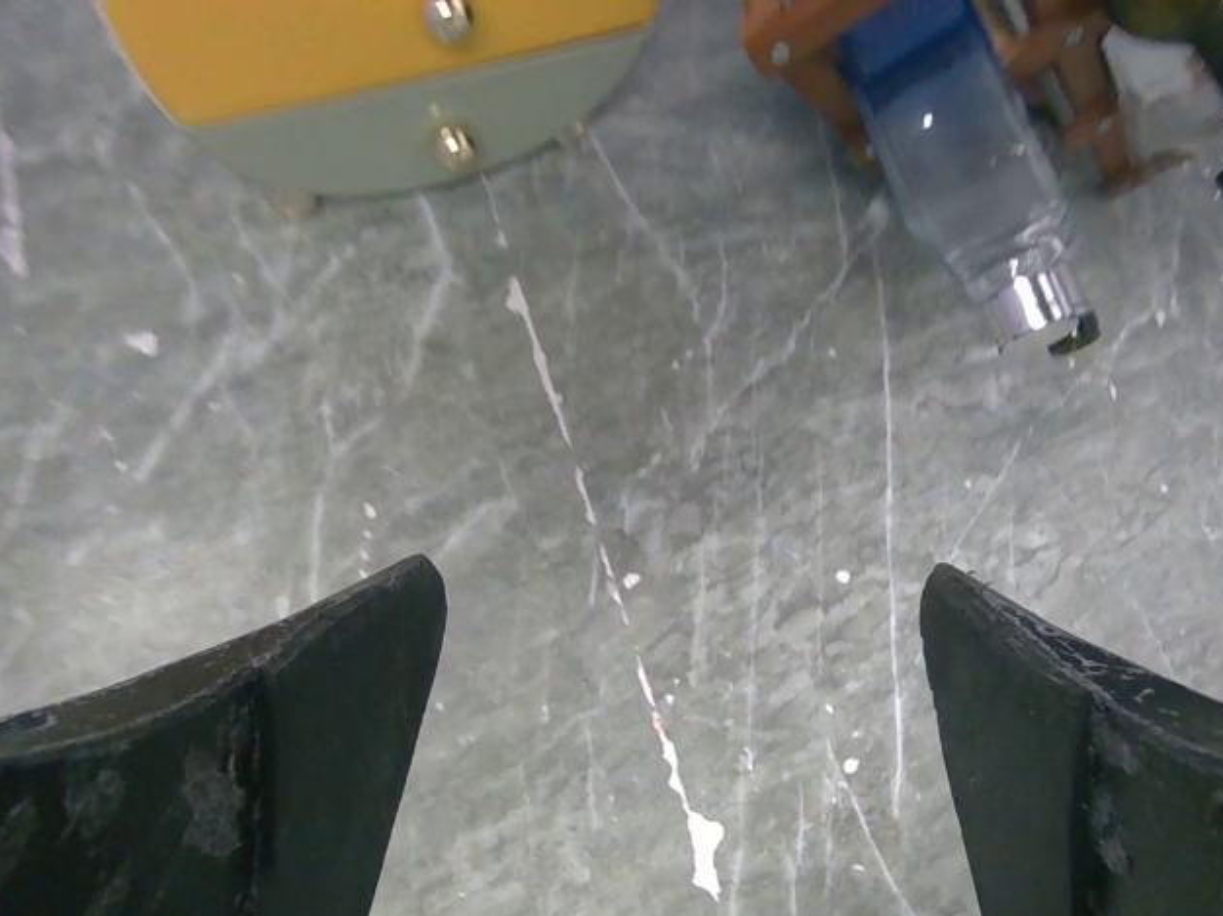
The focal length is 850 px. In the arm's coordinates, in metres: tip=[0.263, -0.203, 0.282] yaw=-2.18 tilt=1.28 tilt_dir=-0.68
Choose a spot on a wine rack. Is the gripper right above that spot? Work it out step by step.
Wine rack: at (1093, 122)
Going straight down, the gripper lands at: (559, 717)
Gap right in the image: about 0.257 m
Gap up in the image: about 0.316 m
Image right, in the arm's axes = (cos(yaw), sin(yaw)) = (cos(-2.18), sin(-2.18)) = (-0.572, -0.820)
Image up, in the arm's axes = (-sin(yaw), cos(yaw)) = (0.820, -0.572)
Move = gap right * image right + gap up * image up = 0.257 * (-0.572, -0.820) + 0.316 * (0.820, -0.572) = (0.112, -0.391) m
Target = tip + move = (0.263, -0.203) + (0.112, -0.391) = (0.375, -0.594) m
Length of the move = sqrt(0.112^2 + (-0.391)^2) = 0.407 m
Lined up (within 0.02 m)? 0.407 >= 0.02, so no
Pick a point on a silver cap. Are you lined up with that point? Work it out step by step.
Silver cap: at (1042, 301)
Going straight down, the gripper lands at: (559, 717)
Gap right in the image: about 0.167 m
Gap up in the image: about 0.153 m
Image right, in the arm's axes = (cos(yaw), sin(yaw)) = (cos(-2.18), sin(-2.18)) = (-0.572, -0.820)
Image up, in the arm's axes = (-sin(yaw), cos(yaw)) = (0.820, -0.572)
Move = gap right * image right + gap up * image up = 0.167 * (-0.572, -0.820) + 0.153 * (0.820, -0.572) = (0.030, -0.224) m
Target = tip + move = (0.263, -0.203) + (0.030, -0.224) = (0.293, -0.427) m
Length of the move = sqrt(0.030^2 + (-0.224)^2) = 0.226 m
Lined up (within 0.02 m)? 0.226 >= 0.02, so no
